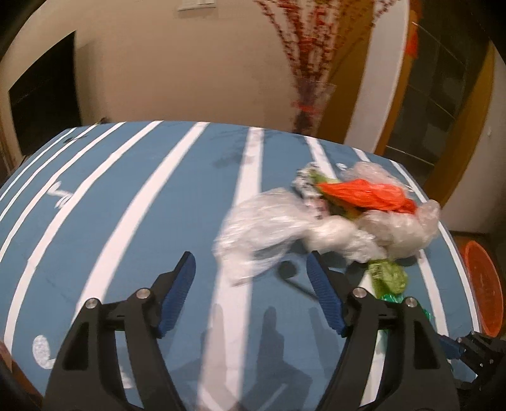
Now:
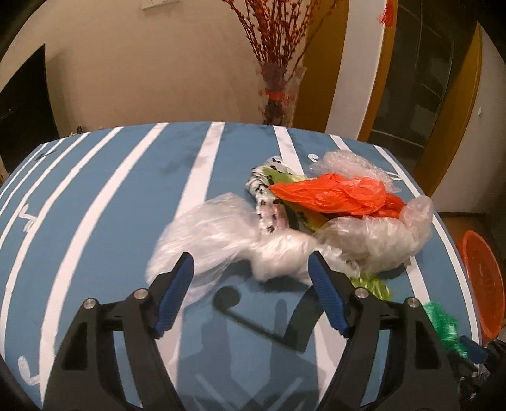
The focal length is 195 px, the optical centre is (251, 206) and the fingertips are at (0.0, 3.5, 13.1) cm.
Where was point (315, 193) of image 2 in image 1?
[353, 191]
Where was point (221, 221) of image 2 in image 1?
[280, 208]
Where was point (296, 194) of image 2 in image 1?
[339, 191]
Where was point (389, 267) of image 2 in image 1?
[405, 255]
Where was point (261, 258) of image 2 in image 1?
[317, 237]
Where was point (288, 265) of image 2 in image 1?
[339, 242]
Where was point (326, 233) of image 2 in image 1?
[362, 222]
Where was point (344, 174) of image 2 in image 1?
[369, 181]
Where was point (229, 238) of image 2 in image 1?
[292, 220]
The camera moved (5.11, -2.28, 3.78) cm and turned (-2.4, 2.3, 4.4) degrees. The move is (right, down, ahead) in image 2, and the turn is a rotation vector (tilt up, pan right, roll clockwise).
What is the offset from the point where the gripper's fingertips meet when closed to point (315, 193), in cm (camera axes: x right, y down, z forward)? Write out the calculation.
In image 1: (353, 191)
Lens distortion: too large to triangulate
Depth by eye: about 17.8 cm
Right of the camera: about 6.1 cm
Down from the camera: about -1.3 cm
From the fingertips = (right, down, depth) - fingertips = (6.1, -1.3, 17.8) - (0.0, 3.5, 13.1) = (6.1, -4.8, 4.7) cm
Is that point where the fingertips would close? no
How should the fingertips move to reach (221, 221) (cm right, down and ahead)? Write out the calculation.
In image 1: (280, 208)
Lens distortion: small
With the camera's turn undone = (280, 208) rotated by (2.4, -2.3, -4.4) degrees = (272, 198)
Parallax in x = 272 - 221 = 51 px
Pixels from centre = 272 - 251 = 21 px
Depth = (focal length * move right - pixels from centre * move ahead) / parallax = (195 * 5.11 - 21 * 3.78) / 51 = (996.45 - 79.38) / 51 = 917.07 / 51 = 18.0 cm
Right of the camera = (x - centre x) * depth / focal length = (221 - 251) * 18.0 / 195 = -2.8 cm
Down from the camera = (y - centre y) * depth / focal length = (221 - 206) * 18.0 / 195 = 1.4 cm
From the fingertips = (right, down, depth) - fingertips = (-2.8, 1.4, 18.0) - (0.0, 3.5, 13.1) = (-2.8, -2.1, 4.9) cm
Is that point where the fingertips would close? no
